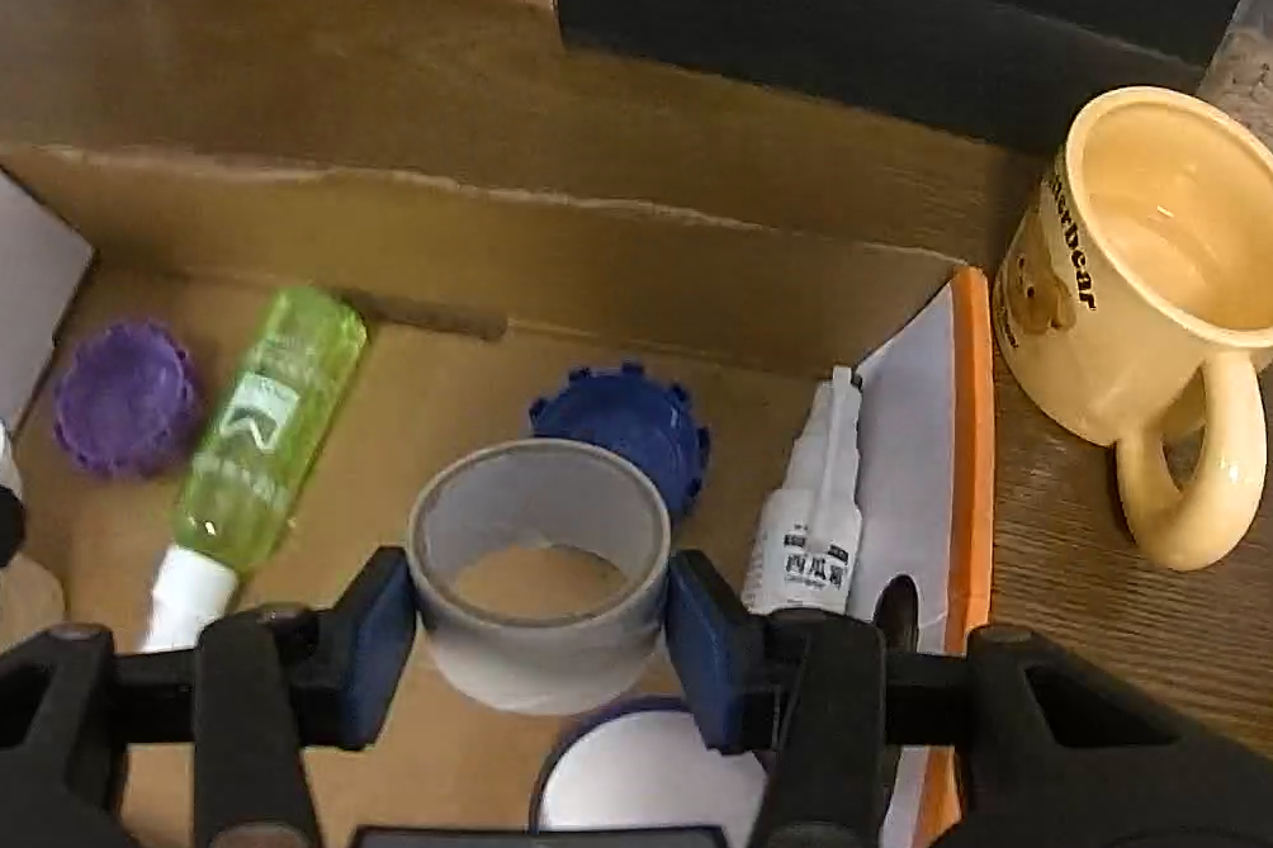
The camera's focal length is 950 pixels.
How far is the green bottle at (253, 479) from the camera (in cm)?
28.2
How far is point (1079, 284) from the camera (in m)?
0.237
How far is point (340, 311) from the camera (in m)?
0.296
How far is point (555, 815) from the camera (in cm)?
23.1
